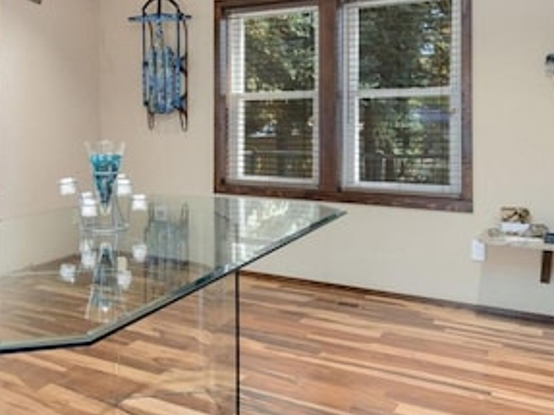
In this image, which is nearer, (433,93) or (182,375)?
(182,375)

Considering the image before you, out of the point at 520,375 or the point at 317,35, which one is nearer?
the point at 520,375

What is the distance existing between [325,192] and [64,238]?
248cm

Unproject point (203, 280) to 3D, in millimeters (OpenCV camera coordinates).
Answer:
(-188, 181, 1565)

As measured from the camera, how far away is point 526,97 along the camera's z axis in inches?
152

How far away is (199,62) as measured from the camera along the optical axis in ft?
15.0

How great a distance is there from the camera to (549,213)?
3.88 metres

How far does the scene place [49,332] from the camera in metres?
1.10

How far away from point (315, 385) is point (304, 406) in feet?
0.75

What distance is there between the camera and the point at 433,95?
4.11 meters

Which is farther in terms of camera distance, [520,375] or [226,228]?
[520,375]

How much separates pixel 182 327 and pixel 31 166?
1799 mm

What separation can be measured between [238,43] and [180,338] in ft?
7.58

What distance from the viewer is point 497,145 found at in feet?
12.9

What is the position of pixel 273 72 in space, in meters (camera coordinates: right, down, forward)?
(-0.04, -0.97, 4.49)

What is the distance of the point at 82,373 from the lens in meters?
2.74

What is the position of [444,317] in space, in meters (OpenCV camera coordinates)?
(0.92, 0.62, 3.93)

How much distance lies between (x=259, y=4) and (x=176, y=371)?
2.68m

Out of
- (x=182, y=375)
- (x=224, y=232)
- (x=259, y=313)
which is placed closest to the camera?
(x=224, y=232)

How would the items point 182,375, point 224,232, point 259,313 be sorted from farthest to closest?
point 259,313 > point 182,375 > point 224,232

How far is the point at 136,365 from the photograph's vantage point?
9.51 ft

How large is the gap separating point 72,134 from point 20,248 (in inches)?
115

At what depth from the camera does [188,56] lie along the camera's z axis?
15.1 feet
